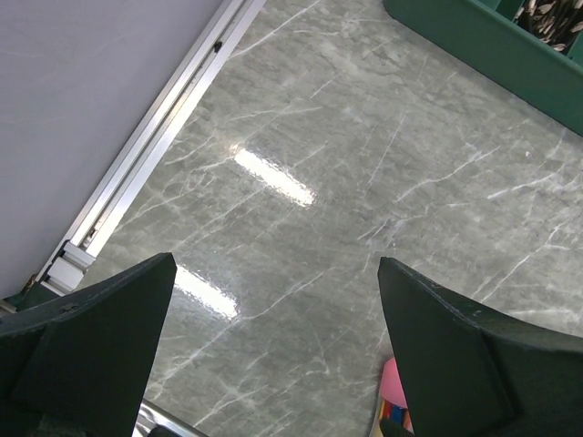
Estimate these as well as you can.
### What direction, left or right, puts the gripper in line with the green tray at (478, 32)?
right

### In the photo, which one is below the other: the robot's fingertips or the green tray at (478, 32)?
the robot's fingertips

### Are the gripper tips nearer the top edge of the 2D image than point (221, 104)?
no

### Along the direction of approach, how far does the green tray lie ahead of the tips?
26.0 cm

